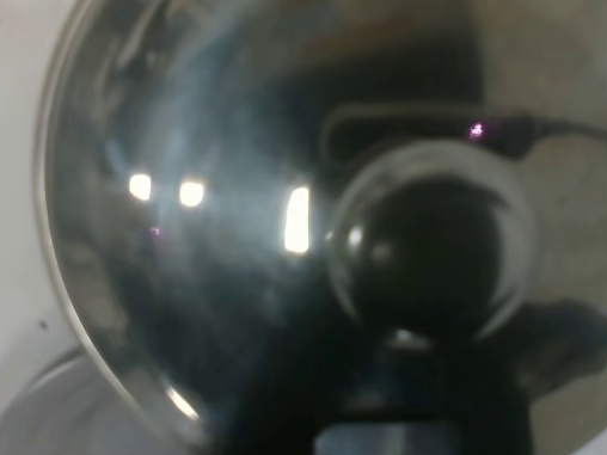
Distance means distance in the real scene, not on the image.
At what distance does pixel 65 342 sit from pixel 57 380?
18mm

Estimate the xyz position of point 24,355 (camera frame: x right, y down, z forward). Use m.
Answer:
(-0.082, 0.038, 0.219)

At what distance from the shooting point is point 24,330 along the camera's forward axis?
21.4 cm

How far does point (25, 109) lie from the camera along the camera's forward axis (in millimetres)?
181

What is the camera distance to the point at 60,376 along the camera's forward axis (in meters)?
0.205

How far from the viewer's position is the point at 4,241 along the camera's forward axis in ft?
0.651

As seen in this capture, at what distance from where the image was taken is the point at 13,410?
0.685ft

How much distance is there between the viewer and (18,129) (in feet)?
0.602

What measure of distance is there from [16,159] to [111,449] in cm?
9.4

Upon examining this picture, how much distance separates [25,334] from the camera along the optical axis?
215mm

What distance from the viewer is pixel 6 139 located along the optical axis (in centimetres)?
18.4

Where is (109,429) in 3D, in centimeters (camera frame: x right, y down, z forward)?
(-5.8, 6.0, 22.0)

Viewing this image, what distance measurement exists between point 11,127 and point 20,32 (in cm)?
2.4

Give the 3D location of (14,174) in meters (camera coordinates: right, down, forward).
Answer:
(-0.073, -0.013, 0.189)

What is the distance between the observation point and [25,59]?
0.175 metres
